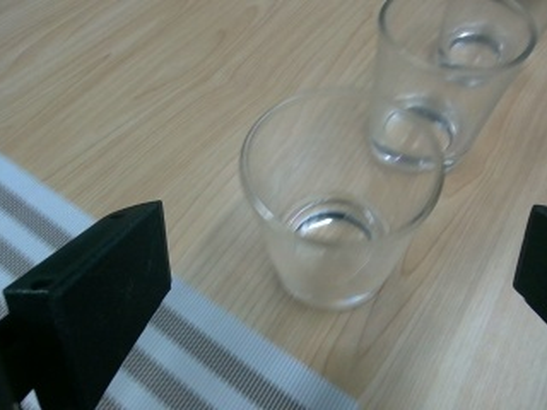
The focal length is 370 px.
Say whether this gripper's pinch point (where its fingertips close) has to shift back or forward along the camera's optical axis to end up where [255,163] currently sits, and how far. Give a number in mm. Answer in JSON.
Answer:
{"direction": "forward", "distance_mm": 53}

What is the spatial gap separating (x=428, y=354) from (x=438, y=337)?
0.034 feet

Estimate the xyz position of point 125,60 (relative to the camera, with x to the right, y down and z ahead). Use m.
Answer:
(-0.119, -0.117, 0.311)

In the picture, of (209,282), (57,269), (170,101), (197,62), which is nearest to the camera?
(57,269)

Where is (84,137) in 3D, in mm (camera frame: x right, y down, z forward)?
(-130, -47, 270)

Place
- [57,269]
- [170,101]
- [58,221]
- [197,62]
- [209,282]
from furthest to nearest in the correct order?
[197,62] > [170,101] > [58,221] > [209,282] > [57,269]

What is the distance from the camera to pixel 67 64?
0.32m

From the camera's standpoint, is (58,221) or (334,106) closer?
(334,106)

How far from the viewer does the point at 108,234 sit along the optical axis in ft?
0.24

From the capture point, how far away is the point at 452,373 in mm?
169

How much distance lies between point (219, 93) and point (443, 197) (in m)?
0.17

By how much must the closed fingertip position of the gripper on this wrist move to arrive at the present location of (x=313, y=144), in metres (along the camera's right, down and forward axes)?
(0.000, -0.038, 0.074)

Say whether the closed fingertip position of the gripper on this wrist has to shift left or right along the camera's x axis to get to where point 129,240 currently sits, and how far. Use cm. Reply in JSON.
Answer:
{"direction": "left", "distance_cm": 4.9}

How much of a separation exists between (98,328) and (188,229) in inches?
6.17

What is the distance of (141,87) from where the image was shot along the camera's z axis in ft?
0.96

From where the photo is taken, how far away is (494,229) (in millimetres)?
203

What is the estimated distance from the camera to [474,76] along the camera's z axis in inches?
5.99

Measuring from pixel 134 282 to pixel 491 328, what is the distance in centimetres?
17.6

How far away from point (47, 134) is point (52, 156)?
0.074 feet

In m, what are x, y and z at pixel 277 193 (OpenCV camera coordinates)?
(0.003, -0.006, 0.201)

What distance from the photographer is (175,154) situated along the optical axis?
254 mm

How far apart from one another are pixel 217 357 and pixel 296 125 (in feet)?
0.39

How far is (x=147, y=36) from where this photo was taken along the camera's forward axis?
1.068 feet

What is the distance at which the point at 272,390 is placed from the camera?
17.4 cm

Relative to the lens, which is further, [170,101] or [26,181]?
[170,101]

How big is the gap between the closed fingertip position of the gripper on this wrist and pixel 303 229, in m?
0.10
